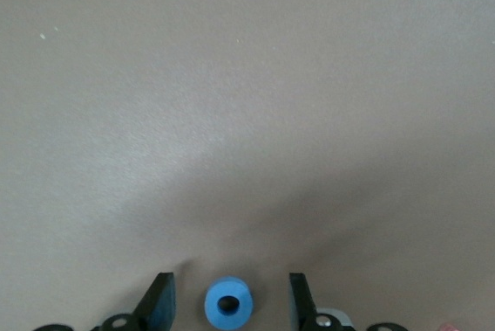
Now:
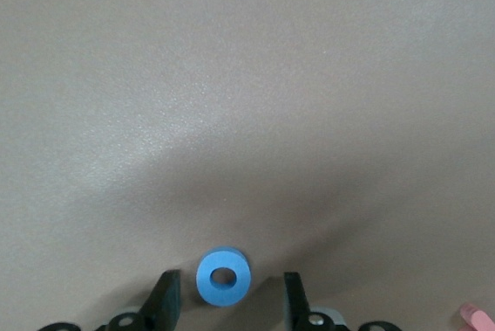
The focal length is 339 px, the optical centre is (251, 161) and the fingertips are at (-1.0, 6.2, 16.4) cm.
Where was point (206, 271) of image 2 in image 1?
[214, 298]
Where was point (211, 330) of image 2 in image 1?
out of view
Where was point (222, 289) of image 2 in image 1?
[227, 315]
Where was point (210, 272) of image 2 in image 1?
[217, 300]
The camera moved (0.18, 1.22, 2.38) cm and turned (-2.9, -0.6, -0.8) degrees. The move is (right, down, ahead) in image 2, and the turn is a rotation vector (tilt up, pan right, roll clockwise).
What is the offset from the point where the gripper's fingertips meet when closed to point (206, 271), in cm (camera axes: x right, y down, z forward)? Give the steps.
In image 1: (214, 298)
Lens distortion: small
With the camera's turn undone = (214, 298) rotated by (2.9, 0.6, 0.8) degrees = (216, 278)
Parallax in x = 216 - 206 = 10 px
Pixels from centre = 216 - 251 = -35 px
Depth = (focal length * move right - pixels from centre * move ahead) / parallax = (339 * 0.18 - (-35) * 2.38) / 10 = (61.02 - (-83.3)) / 10 = 144.32 / 10 = 14.4 cm
Right of the camera = (x - centre x) * depth / focal length = (206 - 251) * 14.4 / 339 = -1.9 cm
Down from the camera = (y - centre y) * depth / focal length = (271 - 161) * 14.4 / 339 = 4.7 cm
From the fingertips = (right, down, depth) - fingertips = (-1.9, 4.7, 14.4) - (-1.0, 6.2, 16.4) = (-0.9, -1.5, -2.0) cm
Would the fingertips close on that exact spot? maybe
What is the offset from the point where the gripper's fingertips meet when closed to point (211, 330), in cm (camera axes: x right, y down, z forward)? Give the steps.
In image 1: out of view, so can't triangulate
Depth ~ 15.7 cm
Right of the camera = (x - centre x) * depth / focal length = (211 - 251) * 15.7 / 339 = -1.9 cm
Down from the camera = (y - centre y) * depth / focal length = (330 - 161) * 15.7 / 339 = 7.8 cm
From the fingertips = (right, down, depth) - fingertips = (-1.9, 7.8, 15.7) - (-1.0, 6.2, 16.4) = (-0.9, 1.6, -0.7) cm
Would the fingertips close on that exact spot? maybe
